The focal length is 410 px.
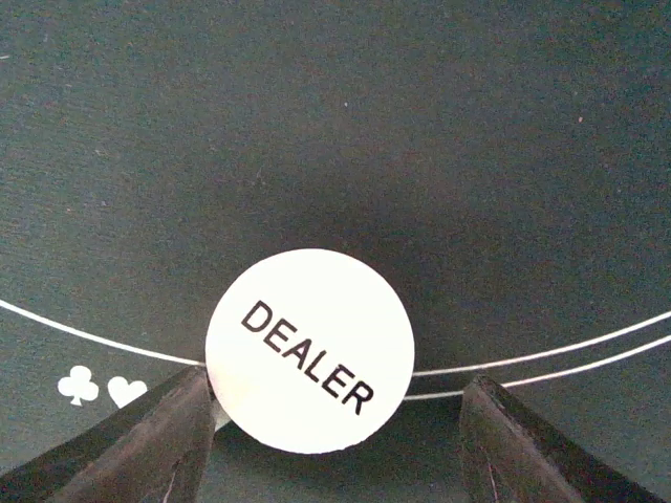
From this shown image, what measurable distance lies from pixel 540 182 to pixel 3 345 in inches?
5.10

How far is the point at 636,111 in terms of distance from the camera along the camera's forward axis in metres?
0.092

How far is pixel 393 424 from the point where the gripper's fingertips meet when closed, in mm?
15

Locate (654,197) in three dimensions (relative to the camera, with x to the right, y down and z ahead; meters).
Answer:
(0.074, -0.012, 0.094)

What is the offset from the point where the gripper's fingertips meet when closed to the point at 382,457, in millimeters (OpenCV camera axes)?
(10, 16, 4)

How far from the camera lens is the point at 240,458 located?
9.8cm

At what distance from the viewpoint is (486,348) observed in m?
0.097

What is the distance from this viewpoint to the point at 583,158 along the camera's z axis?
0.305 feet

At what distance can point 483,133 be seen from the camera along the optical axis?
0.092 meters

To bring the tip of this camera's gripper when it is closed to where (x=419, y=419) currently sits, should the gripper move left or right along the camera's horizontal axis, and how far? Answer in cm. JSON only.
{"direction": "right", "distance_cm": 1.9}

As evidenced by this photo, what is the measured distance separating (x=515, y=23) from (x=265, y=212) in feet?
0.228

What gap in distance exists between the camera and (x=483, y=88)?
0.091 m

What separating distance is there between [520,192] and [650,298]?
0.134ft

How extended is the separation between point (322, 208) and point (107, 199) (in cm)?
4.8

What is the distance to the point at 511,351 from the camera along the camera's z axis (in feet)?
0.318

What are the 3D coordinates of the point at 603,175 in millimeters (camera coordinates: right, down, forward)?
(61, -17, 93)

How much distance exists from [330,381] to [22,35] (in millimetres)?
101

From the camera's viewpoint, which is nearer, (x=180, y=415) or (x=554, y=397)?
(x=180, y=415)

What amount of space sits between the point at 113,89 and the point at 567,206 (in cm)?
10.5

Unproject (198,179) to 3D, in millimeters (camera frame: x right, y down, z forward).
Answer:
(-31, -16, 92)

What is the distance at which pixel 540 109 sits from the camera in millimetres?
92

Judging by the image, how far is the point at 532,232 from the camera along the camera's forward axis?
0.094 m

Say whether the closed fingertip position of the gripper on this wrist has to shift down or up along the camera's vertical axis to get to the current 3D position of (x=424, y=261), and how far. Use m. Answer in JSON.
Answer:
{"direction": "up", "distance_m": 0.031}
